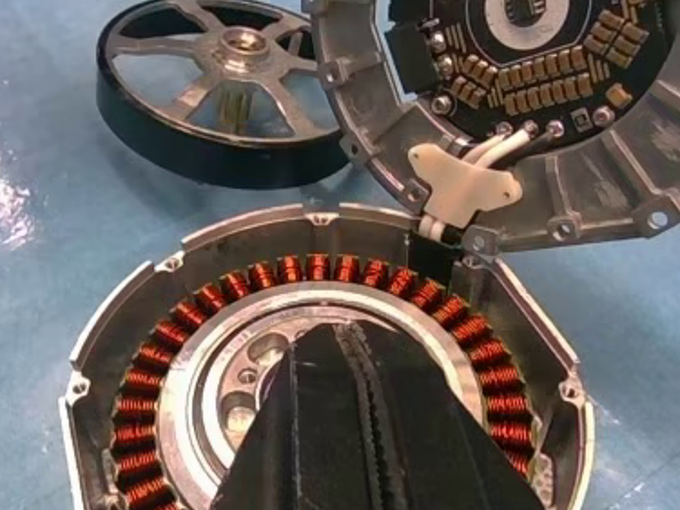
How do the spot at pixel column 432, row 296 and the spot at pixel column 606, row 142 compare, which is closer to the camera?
the spot at pixel column 606, row 142
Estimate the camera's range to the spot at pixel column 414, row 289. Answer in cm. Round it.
16 centimeters
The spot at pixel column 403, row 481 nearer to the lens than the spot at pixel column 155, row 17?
yep
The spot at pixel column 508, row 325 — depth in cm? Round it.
15 centimeters
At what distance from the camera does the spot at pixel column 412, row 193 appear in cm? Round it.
16 centimeters
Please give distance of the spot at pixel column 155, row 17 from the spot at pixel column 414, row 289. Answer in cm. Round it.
14 centimeters
